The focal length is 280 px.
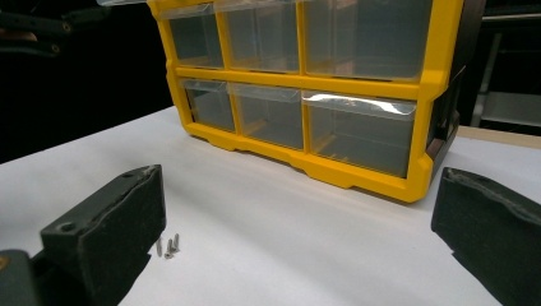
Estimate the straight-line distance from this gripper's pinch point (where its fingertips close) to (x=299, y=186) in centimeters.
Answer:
21.5

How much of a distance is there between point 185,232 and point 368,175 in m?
0.195

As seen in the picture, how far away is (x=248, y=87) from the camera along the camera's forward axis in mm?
348

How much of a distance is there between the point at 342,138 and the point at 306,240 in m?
0.117

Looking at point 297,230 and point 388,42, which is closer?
point 388,42

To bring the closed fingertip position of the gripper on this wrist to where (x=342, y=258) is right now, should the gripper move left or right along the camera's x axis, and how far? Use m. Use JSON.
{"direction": "right", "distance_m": 0.051}

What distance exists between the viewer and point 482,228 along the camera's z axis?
7.9cm

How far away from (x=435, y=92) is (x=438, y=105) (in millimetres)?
44

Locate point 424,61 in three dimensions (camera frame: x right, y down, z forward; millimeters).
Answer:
(120, -71, 215)

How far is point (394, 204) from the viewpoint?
0.905 feet

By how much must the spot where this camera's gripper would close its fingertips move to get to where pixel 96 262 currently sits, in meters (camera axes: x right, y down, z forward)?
(-0.047, 0.017, -0.052)

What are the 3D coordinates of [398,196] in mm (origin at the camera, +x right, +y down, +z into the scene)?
(125, 43, 269)

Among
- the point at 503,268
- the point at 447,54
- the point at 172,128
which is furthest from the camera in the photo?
the point at 172,128

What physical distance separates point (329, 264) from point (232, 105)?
25.1 centimetres

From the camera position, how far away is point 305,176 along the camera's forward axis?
1.117ft

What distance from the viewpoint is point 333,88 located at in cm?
27.1

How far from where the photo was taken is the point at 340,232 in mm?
252

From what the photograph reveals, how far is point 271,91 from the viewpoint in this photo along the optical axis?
326 mm

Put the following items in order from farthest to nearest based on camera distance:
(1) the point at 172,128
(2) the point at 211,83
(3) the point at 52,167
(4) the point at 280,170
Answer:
(1) the point at 172,128, (3) the point at 52,167, (2) the point at 211,83, (4) the point at 280,170

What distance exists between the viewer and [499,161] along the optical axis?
0.318 meters

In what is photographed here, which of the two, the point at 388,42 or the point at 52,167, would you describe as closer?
the point at 388,42

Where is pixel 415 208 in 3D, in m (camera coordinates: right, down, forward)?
(0.140, 0.054, 0.267)

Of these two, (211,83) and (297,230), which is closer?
(297,230)

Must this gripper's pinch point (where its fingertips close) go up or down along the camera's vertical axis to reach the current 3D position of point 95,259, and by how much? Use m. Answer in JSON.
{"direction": "down", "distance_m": 0.017}

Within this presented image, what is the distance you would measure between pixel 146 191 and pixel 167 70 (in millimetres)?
418

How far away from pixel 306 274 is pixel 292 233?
0.047 meters

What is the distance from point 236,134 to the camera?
16.42 inches
